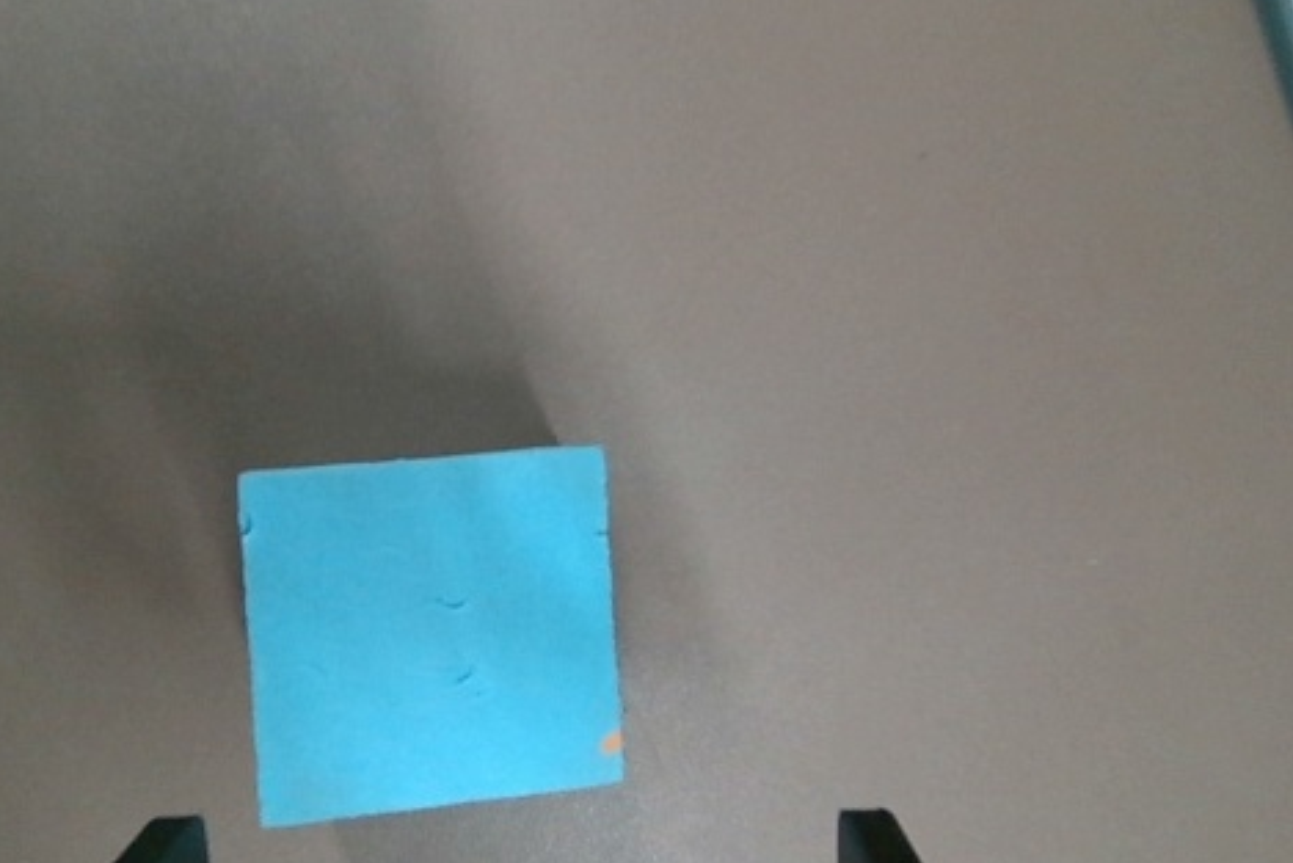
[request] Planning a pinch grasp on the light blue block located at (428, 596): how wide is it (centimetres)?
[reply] 5.9
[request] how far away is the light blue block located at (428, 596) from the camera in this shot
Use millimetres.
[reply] 178
